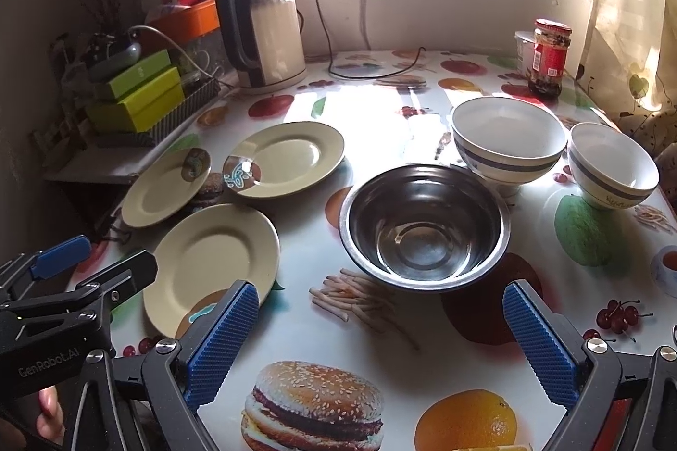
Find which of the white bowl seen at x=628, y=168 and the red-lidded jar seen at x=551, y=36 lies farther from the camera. the red-lidded jar
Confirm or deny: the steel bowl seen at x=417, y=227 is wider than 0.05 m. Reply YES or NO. YES
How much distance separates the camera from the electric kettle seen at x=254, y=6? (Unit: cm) 40.3 cm
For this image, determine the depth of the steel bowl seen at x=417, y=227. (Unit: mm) 256 mm
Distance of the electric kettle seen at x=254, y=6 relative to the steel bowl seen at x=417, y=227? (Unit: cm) 46.0 cm
